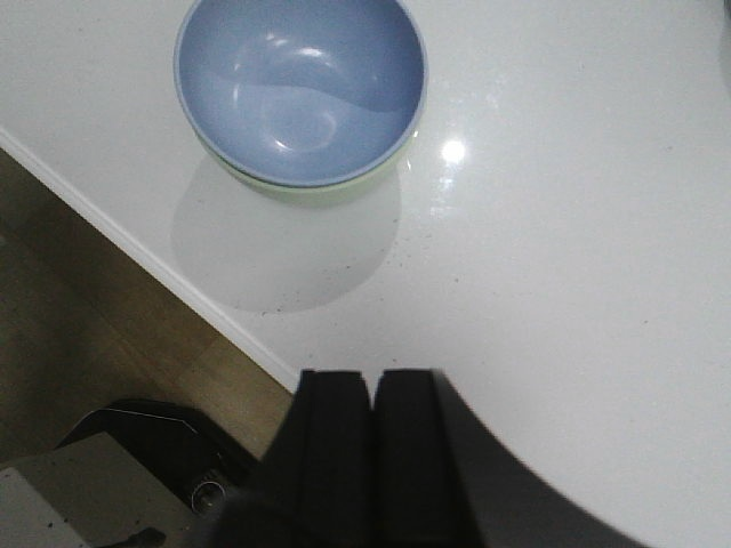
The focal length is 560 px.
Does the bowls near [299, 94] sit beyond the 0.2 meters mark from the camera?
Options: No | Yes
Yes
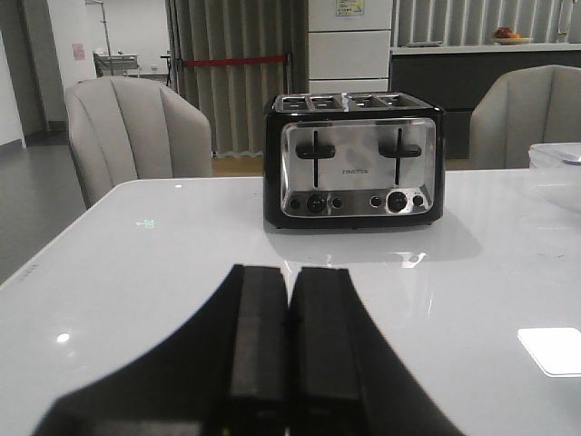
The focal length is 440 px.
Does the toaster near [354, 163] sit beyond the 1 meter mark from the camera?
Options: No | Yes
No
